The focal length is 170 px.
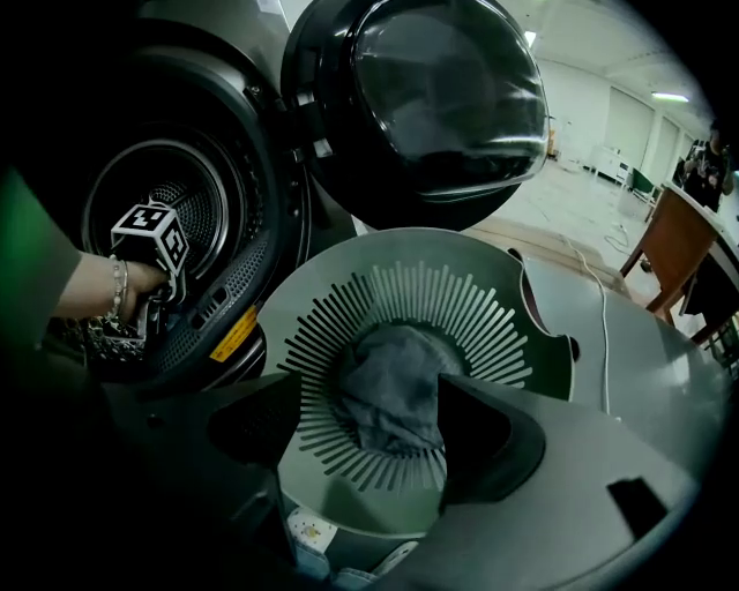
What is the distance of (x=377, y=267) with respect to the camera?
30.1 cm

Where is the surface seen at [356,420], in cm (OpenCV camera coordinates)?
(-2.3, 20.9, 24.5)

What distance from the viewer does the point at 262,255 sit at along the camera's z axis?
0.769 feet

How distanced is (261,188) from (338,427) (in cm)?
40.2

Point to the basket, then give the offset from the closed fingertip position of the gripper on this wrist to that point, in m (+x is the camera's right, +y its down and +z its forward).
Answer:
[345,277], offset (-0.035, -0.079, 0.191)

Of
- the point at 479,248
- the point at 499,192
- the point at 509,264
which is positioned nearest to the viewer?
the point at 509,264

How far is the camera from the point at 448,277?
27.3 cm

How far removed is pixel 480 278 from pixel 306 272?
10.17 inches

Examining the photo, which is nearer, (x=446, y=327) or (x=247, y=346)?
(x=247, y=346)

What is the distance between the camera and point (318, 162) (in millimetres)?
189

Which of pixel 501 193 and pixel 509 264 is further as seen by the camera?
pixel 501 193

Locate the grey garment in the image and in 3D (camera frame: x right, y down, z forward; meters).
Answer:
(393, 358), at (0.042, 0.120, 0.302)

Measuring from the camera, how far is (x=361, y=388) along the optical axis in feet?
0.851

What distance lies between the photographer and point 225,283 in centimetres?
21.5

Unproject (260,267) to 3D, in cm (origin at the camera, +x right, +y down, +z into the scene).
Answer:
(-16.2, -3.7, 23.1)

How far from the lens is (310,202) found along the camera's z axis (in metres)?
0.242

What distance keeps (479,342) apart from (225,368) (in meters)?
0.424

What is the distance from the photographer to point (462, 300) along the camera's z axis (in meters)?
0.282

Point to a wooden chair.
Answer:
[670,242]

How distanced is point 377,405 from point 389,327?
0.554ft
